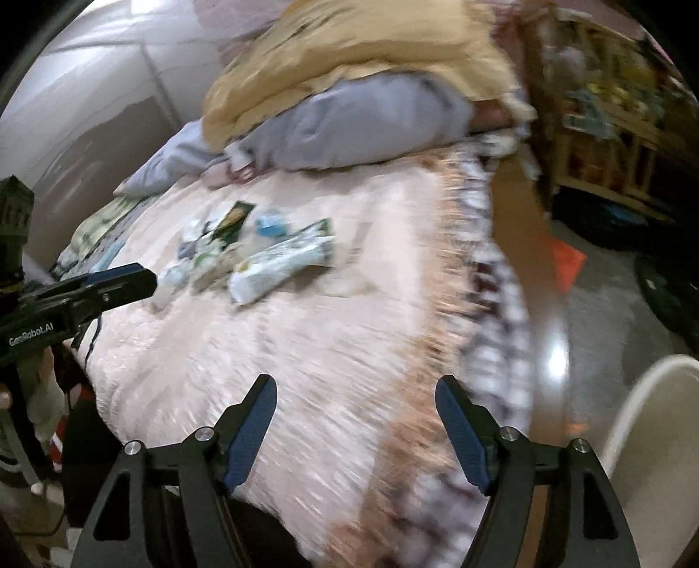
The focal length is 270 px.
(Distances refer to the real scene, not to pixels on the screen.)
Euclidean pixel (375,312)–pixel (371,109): 0.266 m.
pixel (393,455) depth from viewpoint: 0.136 m.
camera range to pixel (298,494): 0.138 m.
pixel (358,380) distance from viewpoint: 0.175 m.
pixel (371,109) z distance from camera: 0.274 m.
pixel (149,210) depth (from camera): 0.702 m.
